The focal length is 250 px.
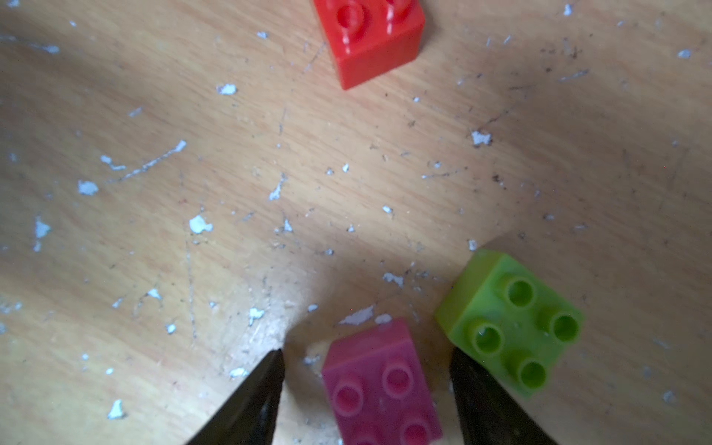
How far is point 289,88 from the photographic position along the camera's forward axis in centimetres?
10.1

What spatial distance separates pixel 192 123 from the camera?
0.10 m

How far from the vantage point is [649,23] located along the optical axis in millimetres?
97

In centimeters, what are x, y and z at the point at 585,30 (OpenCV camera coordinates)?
(8.9, -7.0, 9.8)

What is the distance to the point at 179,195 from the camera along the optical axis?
10.3 cm

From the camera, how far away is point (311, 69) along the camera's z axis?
0.10 meters

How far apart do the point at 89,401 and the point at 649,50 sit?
0.855 feet

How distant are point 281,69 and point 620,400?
18.0 cm

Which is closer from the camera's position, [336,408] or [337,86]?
[336,408]

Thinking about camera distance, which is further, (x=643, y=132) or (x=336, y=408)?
(x=643, y=132)

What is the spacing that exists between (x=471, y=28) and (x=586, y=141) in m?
0.06

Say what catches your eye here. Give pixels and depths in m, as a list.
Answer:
- green brick (508, 319): 0.079 m
- pink brick (379, 385): 0.079 m

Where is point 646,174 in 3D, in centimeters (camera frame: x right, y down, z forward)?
(11.2, -1.7, 9.6)

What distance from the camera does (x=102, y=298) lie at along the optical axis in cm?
10.3

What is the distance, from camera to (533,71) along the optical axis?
98mm

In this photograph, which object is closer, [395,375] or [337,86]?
[395,375]

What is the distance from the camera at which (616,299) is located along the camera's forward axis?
0.316 feet
